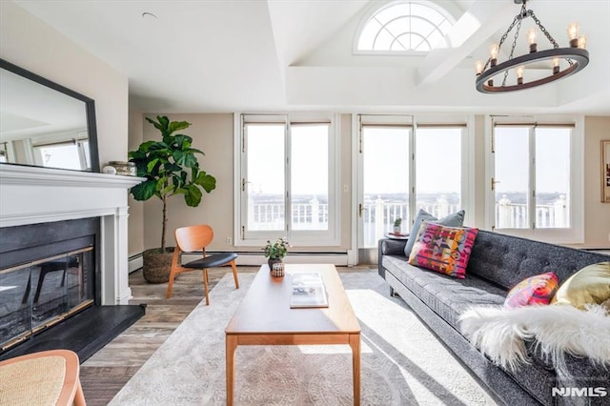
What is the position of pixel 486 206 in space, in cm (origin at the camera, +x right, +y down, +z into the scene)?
(283, 5, 412)

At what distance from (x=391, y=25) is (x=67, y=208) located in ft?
14.8

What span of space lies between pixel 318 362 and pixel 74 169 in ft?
7.82

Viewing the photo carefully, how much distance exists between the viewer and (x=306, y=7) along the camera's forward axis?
2.78m

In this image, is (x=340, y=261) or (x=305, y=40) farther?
(x=340, y=261)

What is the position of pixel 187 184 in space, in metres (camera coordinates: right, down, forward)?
(-1.62, -0.26, 3.63)

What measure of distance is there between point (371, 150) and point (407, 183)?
30.8 inches

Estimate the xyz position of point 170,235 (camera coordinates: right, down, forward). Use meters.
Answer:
(-2.09, 0.51, 4.10)

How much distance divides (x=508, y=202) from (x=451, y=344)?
361 centimetres

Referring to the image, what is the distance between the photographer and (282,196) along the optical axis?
4.14m

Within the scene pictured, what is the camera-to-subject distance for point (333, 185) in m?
4.09

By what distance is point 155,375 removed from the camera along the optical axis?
1628mm

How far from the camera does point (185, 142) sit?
3.31m

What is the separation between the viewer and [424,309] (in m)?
1.95

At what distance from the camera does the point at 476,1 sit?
2275 mm

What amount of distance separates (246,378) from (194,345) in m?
0.58

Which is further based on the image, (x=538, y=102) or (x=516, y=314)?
(x=538, y=102)

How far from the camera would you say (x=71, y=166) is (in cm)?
211

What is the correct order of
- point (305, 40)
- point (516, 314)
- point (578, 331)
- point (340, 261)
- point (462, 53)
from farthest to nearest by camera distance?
point (340, 261), point (305, 40), point (462, 53), point (516, 314), point (578, 331)

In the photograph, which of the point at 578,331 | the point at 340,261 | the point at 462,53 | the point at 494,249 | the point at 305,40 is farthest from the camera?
the point at 340,261

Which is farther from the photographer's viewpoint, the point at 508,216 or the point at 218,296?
the point at 508,216

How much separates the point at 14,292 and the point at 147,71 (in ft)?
7.32

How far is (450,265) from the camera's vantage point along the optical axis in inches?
89.0
